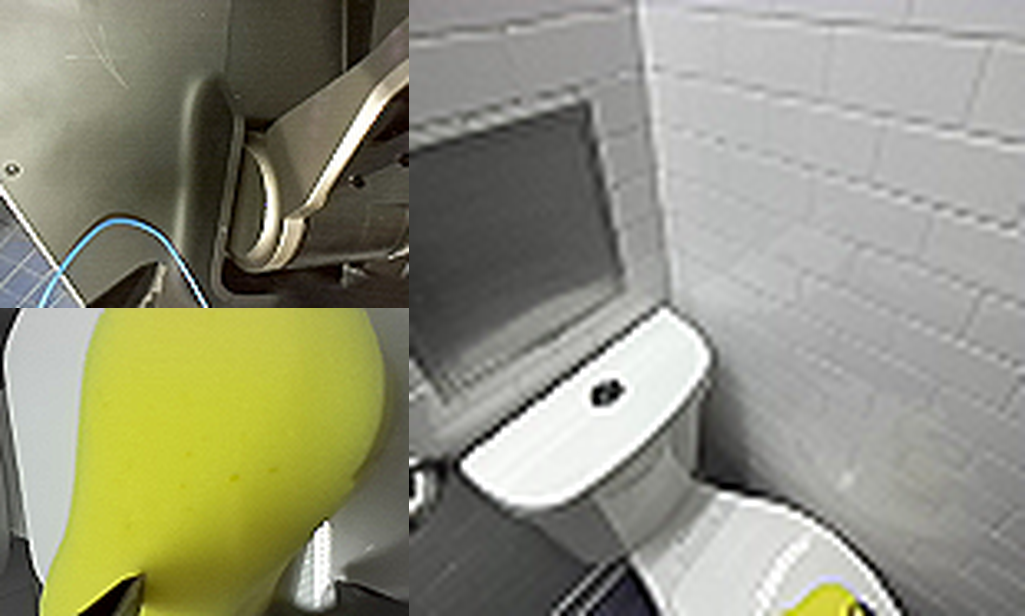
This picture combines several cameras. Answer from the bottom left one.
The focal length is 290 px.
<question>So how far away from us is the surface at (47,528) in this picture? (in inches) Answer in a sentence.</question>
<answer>The surface at (47,528) appears at a camera distance of 11.6 inches.</answer>
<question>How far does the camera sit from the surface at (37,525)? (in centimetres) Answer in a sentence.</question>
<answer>From where the picture was taken, the surface at (37,525) is about 30.4 centimetres away.</answer>
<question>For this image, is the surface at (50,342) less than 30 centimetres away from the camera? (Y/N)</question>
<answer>Y</answer>
